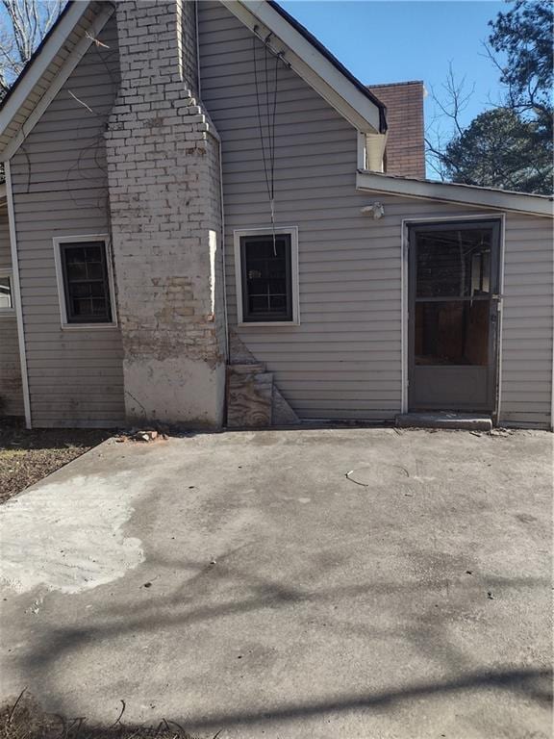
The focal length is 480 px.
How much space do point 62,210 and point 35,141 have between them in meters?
0.98

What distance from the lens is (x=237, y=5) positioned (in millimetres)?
5891

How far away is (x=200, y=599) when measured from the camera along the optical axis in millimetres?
2646

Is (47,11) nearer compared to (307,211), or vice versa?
(307,211)

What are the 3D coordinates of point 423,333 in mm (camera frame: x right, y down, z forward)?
(1877, -462, 6172)

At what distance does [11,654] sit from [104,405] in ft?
15.9

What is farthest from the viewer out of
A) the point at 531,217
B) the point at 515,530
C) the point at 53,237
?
the point at 53,237

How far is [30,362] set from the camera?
7023mm

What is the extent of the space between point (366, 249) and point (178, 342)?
2.63 meters

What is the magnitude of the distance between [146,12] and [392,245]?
157 inches

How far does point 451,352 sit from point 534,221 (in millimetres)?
1770

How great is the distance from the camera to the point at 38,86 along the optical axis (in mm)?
6301

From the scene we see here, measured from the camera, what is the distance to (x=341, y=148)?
596 cm

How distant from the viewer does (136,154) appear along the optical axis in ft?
19.3

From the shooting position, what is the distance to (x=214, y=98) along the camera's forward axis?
6219 mm

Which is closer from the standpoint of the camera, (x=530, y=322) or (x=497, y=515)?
(x=497, y=515)

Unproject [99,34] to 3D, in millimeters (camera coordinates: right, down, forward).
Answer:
(-2324, -4390, 6316)

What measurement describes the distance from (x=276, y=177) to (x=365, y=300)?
195 centimetres

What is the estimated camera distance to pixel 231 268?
21.0 feet

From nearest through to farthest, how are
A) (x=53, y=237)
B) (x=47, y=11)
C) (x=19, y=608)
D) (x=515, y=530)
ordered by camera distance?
(x=19, y=608) < (x=515, y=530) < (x=53, y=237) < (x=47, y=11)

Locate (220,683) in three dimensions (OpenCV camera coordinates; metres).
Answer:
(-0.24, 1.35, 2.07)

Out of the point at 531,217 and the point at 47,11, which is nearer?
the point at 531,217

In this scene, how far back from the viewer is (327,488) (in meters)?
4.19
